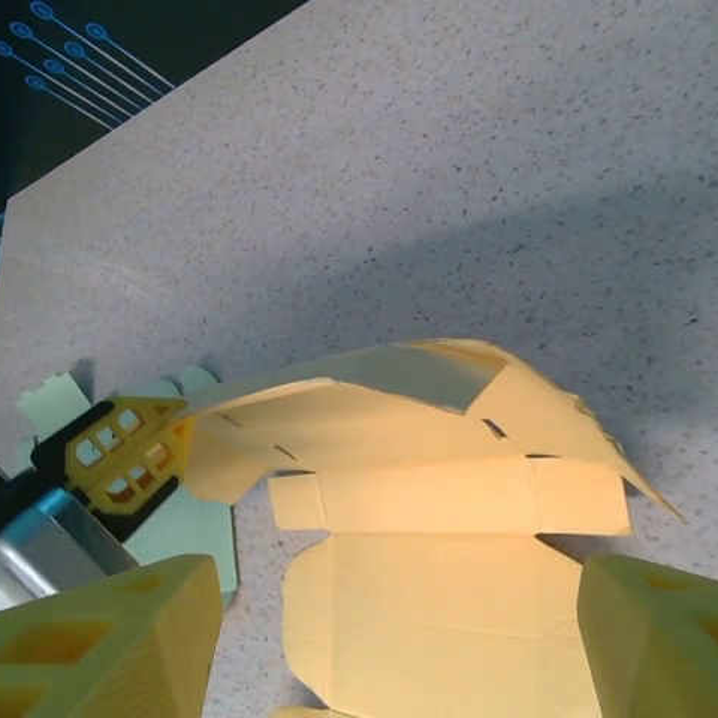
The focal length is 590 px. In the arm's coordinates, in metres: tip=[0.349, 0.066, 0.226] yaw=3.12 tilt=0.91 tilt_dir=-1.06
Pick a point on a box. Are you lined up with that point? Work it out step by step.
Box: pixel (433, 599)
Spot straight below the gripper: (655, 552)
Offset right in the image: about -0.116 m
Offset up in the image: about -0.025 m
Image right, in the arm's axes = (cos(yaw), sin(yaw)) = (cos(3.12), sin(3.12)) = (-1.000, 0.022)
Image up, in the arm's axes = (-sin(yaw), cos(yaw)) = (-0.022, -1.000)
Move = offset right * image right + offset up * image up = -0.116 * (-1.000, 0.022) + (-0.025) * (-0.022, -1.000) = (0.117, 0.022) m
New position = tip + move = (0.349, 0.066) + (0.117, 0.022) = (0.466, 0.088) m
Distance to move = sqrt(0.117^2 + 0.022^2) = 0.119 m
Lined up (within 0.02 m)? 0.119 >= 0.02, so no
